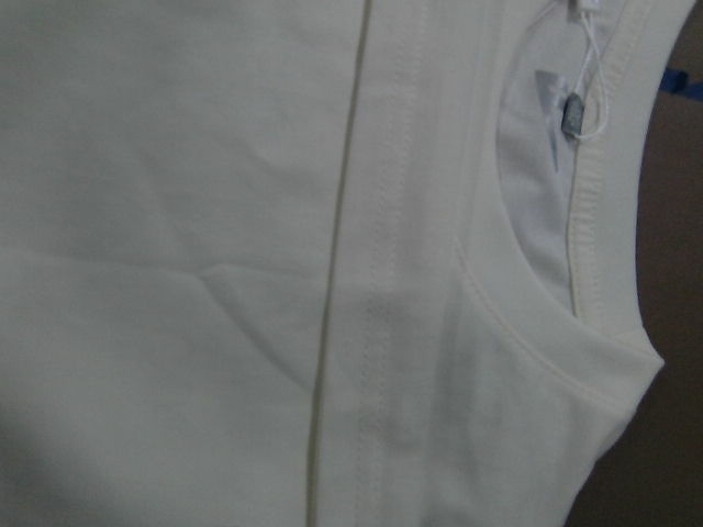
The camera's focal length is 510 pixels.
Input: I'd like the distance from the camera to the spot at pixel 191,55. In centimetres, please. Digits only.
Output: 18.8
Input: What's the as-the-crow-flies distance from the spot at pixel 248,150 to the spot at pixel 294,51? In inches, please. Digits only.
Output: 1.7
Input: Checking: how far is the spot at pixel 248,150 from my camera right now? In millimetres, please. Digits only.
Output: 190
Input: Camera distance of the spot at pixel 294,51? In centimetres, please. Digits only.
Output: 19.6
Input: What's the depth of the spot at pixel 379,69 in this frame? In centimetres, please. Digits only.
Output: 20.0
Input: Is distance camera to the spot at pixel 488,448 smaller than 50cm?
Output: yes
